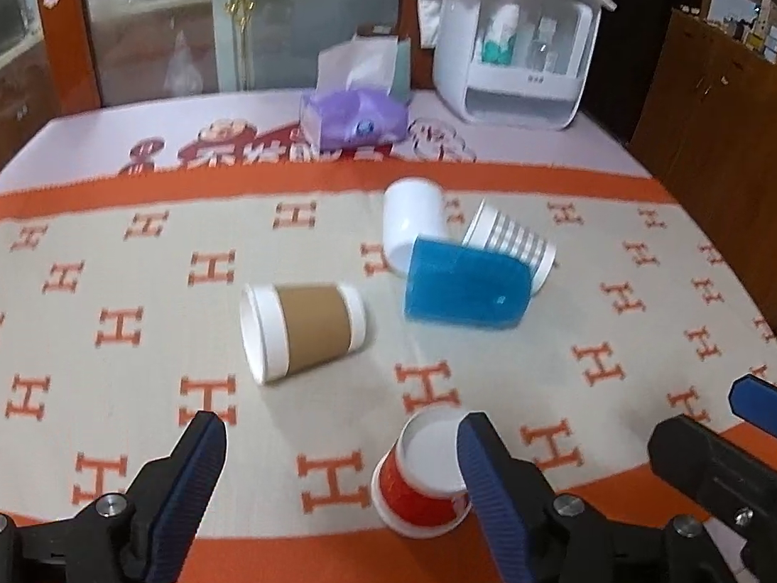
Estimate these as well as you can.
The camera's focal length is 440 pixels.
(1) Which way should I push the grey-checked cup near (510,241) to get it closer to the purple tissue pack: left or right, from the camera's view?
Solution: left
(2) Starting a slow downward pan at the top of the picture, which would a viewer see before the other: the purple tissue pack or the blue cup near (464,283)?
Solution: the purple tissue pack
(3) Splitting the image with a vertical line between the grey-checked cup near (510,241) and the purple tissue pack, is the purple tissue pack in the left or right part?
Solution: left
